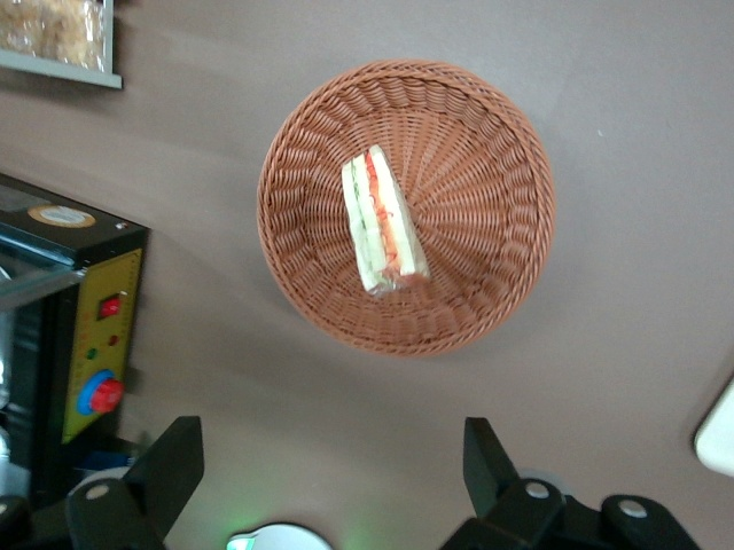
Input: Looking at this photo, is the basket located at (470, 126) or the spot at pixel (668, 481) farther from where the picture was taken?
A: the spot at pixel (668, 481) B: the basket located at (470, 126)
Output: A
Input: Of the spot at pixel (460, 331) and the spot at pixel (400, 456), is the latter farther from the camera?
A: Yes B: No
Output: A
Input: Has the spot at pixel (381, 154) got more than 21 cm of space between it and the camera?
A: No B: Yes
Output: B
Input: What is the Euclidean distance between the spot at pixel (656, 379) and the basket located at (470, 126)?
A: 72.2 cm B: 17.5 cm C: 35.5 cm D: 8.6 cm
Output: C
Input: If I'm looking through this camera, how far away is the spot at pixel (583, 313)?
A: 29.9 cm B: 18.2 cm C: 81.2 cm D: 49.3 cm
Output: D
